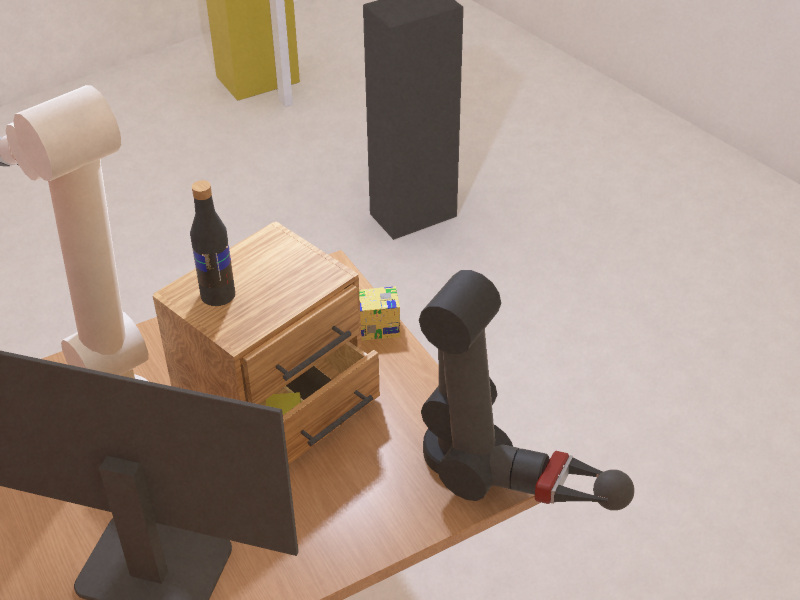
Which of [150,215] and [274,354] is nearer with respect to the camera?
[274,354]

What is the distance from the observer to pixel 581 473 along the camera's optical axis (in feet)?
6.258

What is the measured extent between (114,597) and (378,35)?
80.06 inches

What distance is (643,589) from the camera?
277.8 centimetres

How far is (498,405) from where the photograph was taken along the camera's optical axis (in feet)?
10.618

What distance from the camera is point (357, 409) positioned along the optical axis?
6.596 ft

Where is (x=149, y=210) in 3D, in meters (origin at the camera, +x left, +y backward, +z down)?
(0.870, -3.931, -0.311)

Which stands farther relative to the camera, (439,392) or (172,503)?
(439,392)

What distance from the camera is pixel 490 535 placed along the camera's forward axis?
114.24 inches

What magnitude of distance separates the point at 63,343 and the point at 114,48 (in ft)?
9.576

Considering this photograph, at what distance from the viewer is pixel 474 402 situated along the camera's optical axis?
6.031 feet

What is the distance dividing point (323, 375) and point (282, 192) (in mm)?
1950

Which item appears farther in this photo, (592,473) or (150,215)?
(150,215)

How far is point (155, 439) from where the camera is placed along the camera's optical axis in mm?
1608

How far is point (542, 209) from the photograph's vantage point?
12.847 ft

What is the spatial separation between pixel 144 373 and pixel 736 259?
222.3 centimetres

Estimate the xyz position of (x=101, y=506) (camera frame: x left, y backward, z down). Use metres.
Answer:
(0.465, -1.765, 0.322)

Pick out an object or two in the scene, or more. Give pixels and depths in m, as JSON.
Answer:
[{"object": "bottle", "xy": [211, 249], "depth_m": 1.845}]
